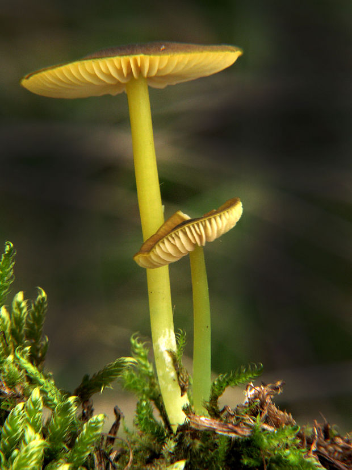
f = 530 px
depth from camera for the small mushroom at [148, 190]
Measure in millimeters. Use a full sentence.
The small mushroom at [148, 190] has a depth from the camera of 89 mm.
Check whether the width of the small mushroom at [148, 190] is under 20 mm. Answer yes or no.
No
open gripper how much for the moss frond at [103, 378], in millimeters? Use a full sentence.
From the image, the width of the moss frond at [103, 378] is estimated at 3 mm.
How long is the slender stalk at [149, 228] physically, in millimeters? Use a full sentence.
At full length, the slender stalk at [149, 228] measures close to 59 mm.
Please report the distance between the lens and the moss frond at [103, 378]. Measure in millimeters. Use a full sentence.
Judging by eye, the moss frond at [103, 378] is 84 mm from the camera.
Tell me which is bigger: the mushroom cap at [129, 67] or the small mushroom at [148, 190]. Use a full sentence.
Of the mushroom cap at [129, 67] and the small mushroom at [148, 190], the one you would call bigger is the small mushroom.
